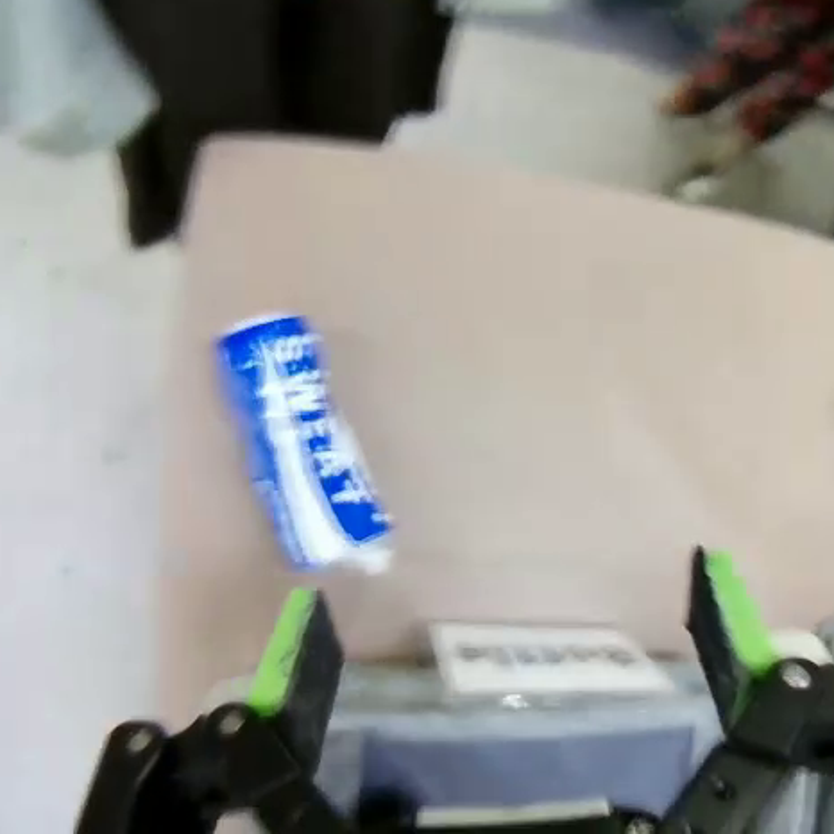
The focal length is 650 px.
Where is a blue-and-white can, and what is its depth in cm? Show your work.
Position in the image: (308, 471)
Endpoints: (250, 320), (344, 562)
Size in the image = √((344 - 250)² + (562 - 320)²) = 260 px
Real size ≈ 12.8 cm
Depth = focal length × real size / size in the image = 650 × 12.8 / 260 = 32.0 cm
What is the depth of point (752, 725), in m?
0.08
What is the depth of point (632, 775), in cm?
34.6
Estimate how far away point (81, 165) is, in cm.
118.5
